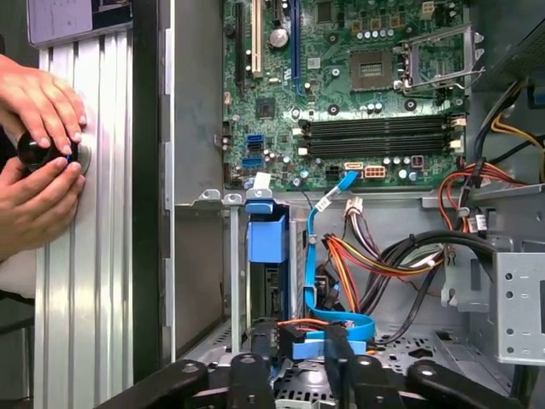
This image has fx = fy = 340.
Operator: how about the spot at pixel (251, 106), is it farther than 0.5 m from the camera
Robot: no
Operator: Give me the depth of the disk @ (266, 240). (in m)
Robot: About 0.220 m.
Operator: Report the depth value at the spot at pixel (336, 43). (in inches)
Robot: It's roughly 13.9 in from the lens.
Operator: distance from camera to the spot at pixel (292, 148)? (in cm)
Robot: Somewhere near 36.1 cm.
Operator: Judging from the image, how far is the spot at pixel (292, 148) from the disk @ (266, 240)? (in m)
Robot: Roughly 0.165 m in a straight line.
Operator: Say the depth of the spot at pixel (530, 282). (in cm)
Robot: It's roughly 18.1 cm from the lens.
